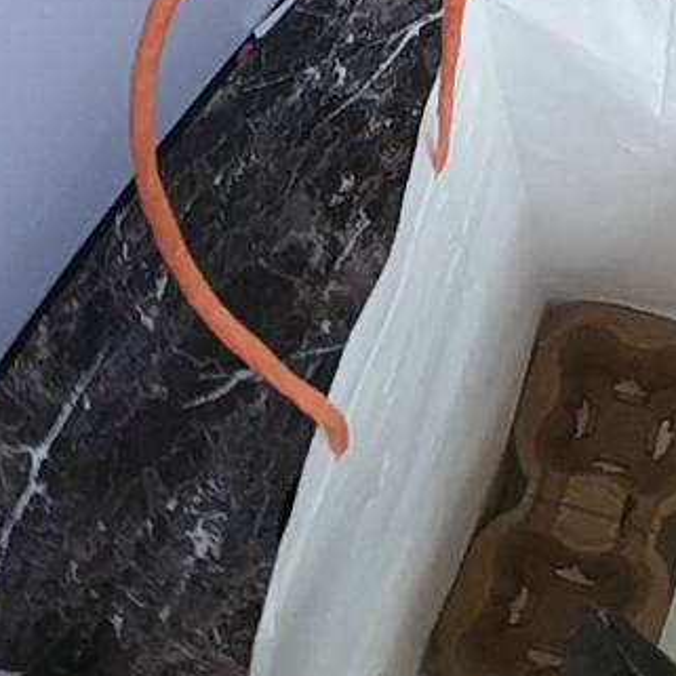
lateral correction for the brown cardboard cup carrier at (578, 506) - right 11.9 centimetres
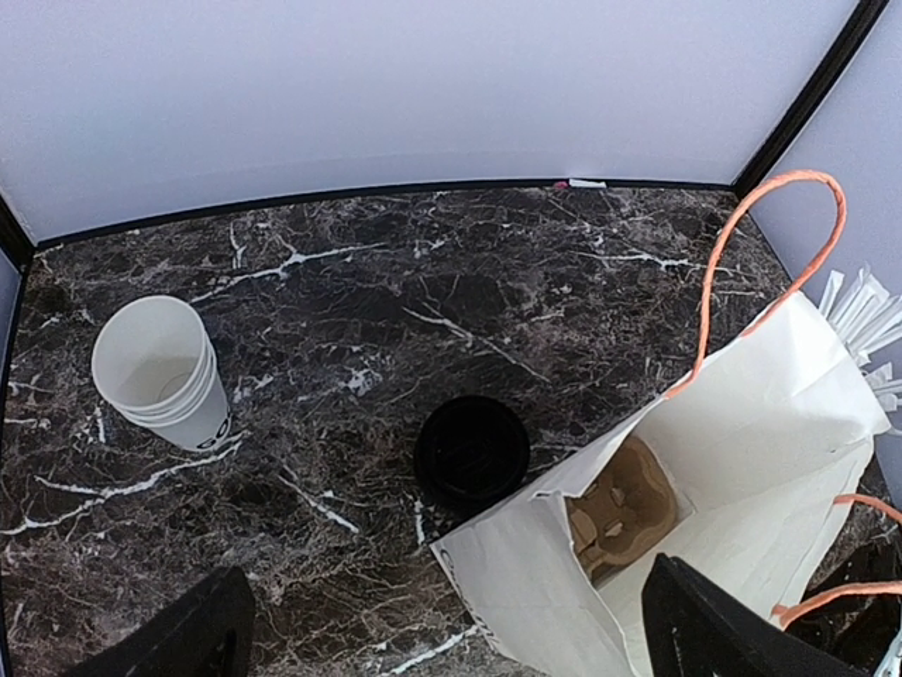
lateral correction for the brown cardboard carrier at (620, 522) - right 16.8 centimetres
